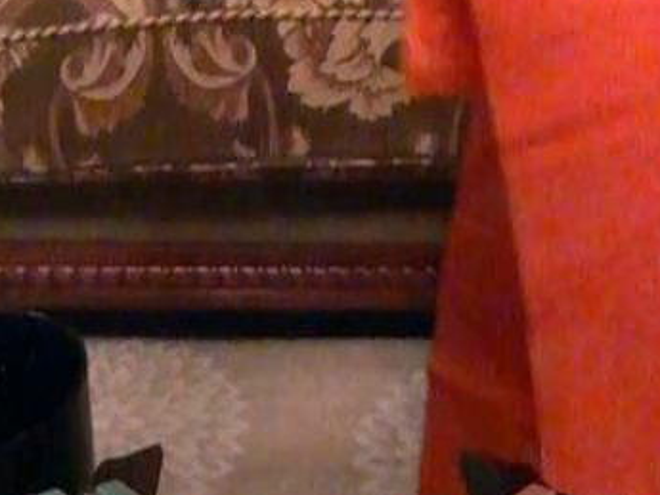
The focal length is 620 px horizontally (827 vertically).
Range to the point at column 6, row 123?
87.2 centimeters.

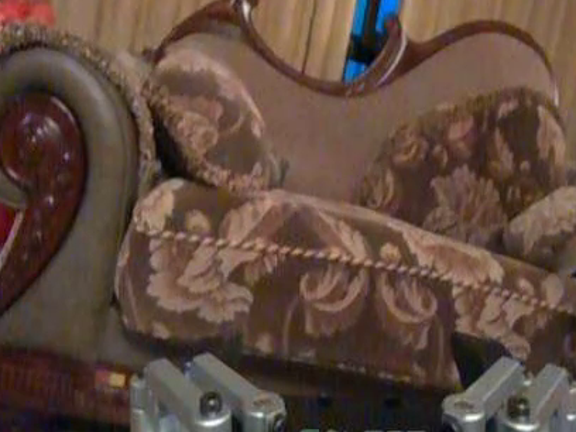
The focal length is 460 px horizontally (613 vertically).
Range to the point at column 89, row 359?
93.9 centimeters.

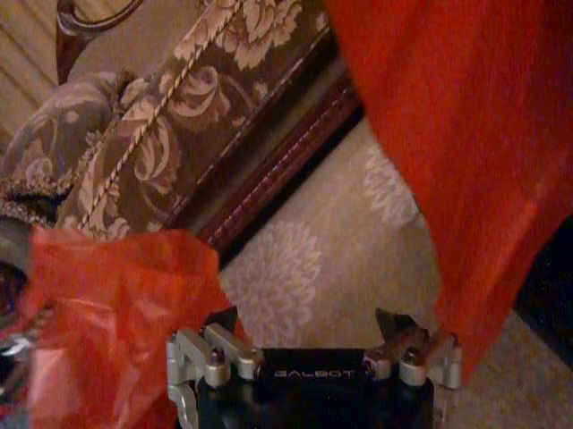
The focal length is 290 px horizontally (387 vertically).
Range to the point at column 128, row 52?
140.5 centimeters.

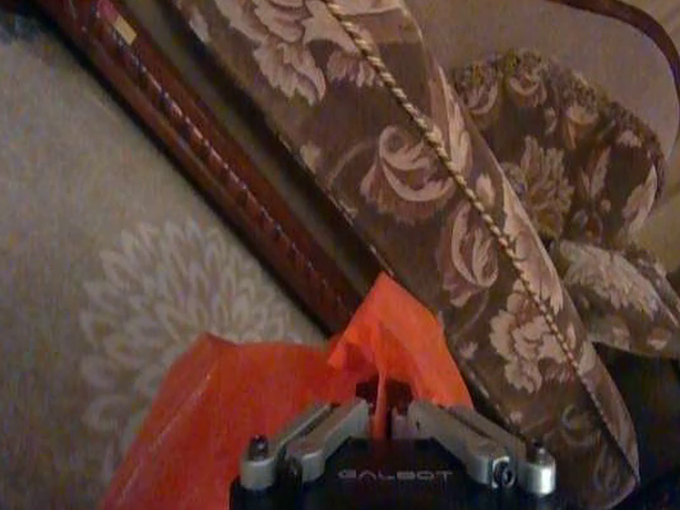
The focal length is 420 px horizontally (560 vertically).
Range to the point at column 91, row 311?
57.3 centimeters.

